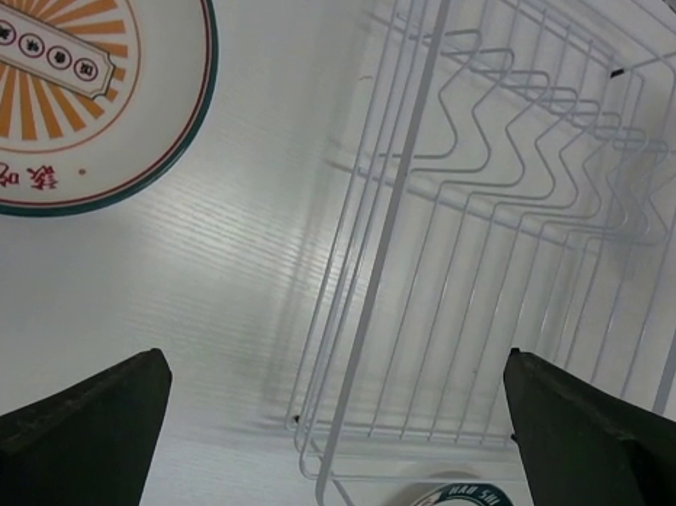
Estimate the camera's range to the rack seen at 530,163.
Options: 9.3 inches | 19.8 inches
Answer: 19.8 inches
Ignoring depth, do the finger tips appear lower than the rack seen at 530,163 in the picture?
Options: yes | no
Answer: yes
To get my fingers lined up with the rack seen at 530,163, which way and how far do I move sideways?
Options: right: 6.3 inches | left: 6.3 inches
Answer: right: 6.3 inches
